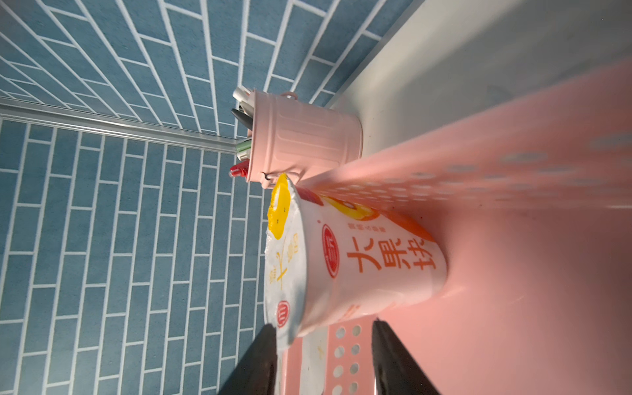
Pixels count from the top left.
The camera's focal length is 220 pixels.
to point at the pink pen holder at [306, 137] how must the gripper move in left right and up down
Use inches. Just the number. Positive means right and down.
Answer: [-0.6, -1.8]
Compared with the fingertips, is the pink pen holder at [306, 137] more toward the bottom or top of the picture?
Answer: top
